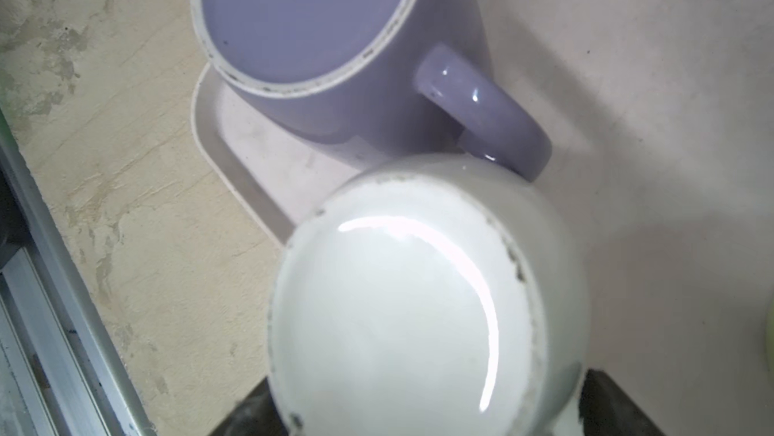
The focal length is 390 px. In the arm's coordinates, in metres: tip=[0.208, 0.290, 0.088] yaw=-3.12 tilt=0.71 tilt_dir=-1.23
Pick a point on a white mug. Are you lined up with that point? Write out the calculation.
White mug: pixel (429, 320)
Where the gripper would land, going straight down: (432, 399)
Offset right in the image ~ 0.007 m
Offset up in the image ~ 0.021 m
Image right, in the arm's axes = (cos(yaw), sin(yaw)) = (cos(-3.12), sin(-3.12)) = (-1.000, -0.022)
Image up, in the arm's axes = (-sin(yaw), cos(yaw)) = (0.022, -1.000)
Move = offset right * image right + offset up * image up = 0.007 * (-1.000, -0.022) + 0.021 * (0.022, -1.000) = (-0.007, -0.021) m
Target = tip + move = (0.208, 0.290) + (-0.007, -0.021) = (0.201, 0.269) m
Length of the move = sqrt((-0.007)**2 + (-0.021)**2) = 0.022 m
Lined up (within 0.02 m)? 0.022 >= 0.02, so no
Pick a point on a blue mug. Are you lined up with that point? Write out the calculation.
Blue mug: pixel (334, 4)
Where the gripper would land, going straight down: (432, 399)
Offset right in the image ~ -0.023 m
Offset up in the image ~ 0.094 m
Image right, in the arm's axes = (cos(yaw), sin(yaw)) = (cos(-3.12), sin(-3.12)) = (-1.000, -0.022)
Image up, in the arm's axes = (-sin(yaw), cos(yaw)) = (0.022, -1.000)
Move = offset right * image right + offset up * image up = -0.023 * (-1.000, -0.022) + 0.094 * (0.022, -1.000) = (0.025, -0.093) m
Target = tip + move = (0.208, 0.290) + (0.025, -0.093) = (0.233, 0.197) m
Length of the move = sqrt(0.025**2 + (-0.093)**2) = 0.096 m
Lined up (within 0.02 m)? 0.096 >= 0.02, so no
